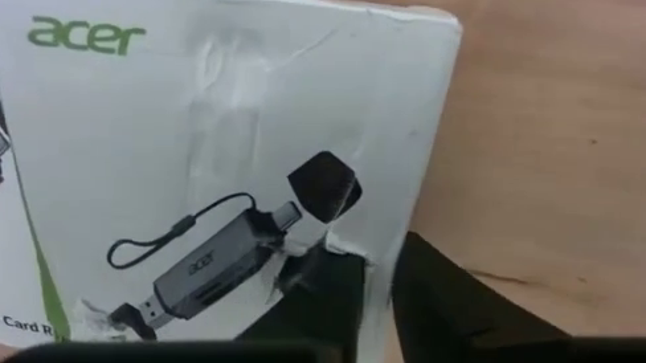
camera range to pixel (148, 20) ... 8.4 centimetres
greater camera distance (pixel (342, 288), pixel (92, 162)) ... pixel (92, 162)
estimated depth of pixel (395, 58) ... 7.9 centimetres
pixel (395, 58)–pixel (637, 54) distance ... 4.6 centimetres
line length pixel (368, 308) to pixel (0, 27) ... 10.0 centimetres
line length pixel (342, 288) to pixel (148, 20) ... 6.2 centimetres
